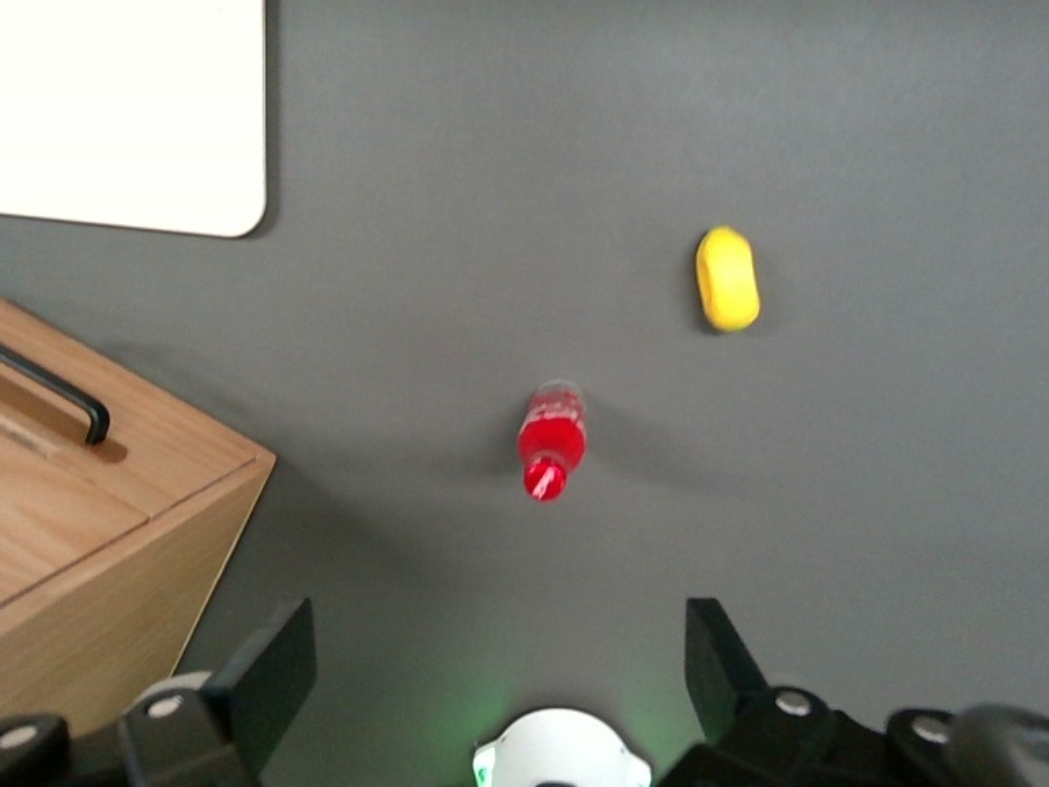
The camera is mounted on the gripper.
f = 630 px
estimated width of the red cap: 28 mm
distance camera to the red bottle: 450 mm
